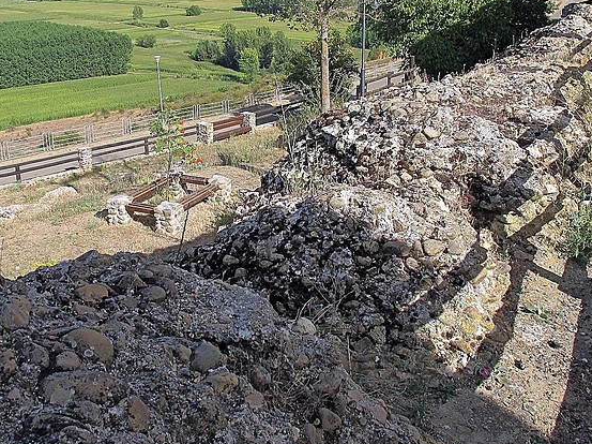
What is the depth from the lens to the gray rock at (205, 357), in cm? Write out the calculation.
Opposite edges: (190, 358), (224, 358)
Physical size across the view ≈ 14.9 cm
Apparent size = 224 - 190 = 34 px
Focal length ≈ 660 px
Distance = focal length * physical size / apparent size = 660 * 14.9 / 34 = 289.2 cm
